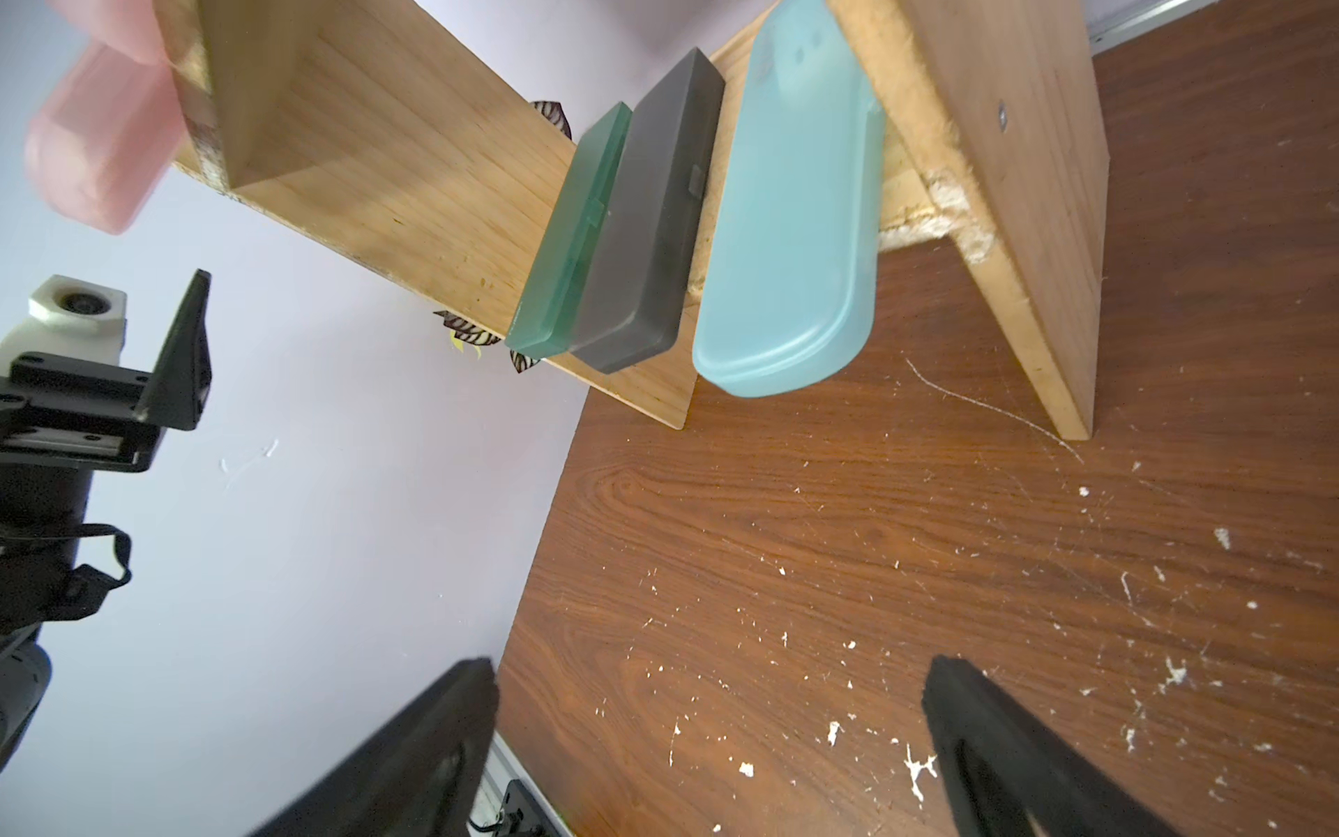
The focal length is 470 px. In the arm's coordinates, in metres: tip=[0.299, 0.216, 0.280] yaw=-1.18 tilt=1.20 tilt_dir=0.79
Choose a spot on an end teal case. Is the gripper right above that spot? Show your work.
End teal case: at (788, 298)
Where the gripper would land: (1049, 728)
Gap right in the image ≈ 0.013 m (measured in the arm's xy plane; from this camera angle, the point appears left of the landing spot)
Gap up in the image ≈ 0.116 m
Image right, in the arm's axes = (cos(yaw), sin(yaw)) = (cos(-1.18), sin(-1.18)) = (0.381, -0.925)
Image up, in the arm's axes = (-sin(yaw), cos(yaw)) = (0.925, 0.381)
Move = gap right · image right + gap up · image up = 0.013 · (0.381, -0.925) + 0.116 · (0.925, 0.381) = (0.112, 0.032) m
Goal = tip + move = (0.299, 0.216) + (0.112, 0.032) = (0.411, 0.248) m
Distance to move = √(0.112² + 0.032²) = 0.116 m
Lined up (within 0.02 m)? 0.116 ≥ 0.02, so no
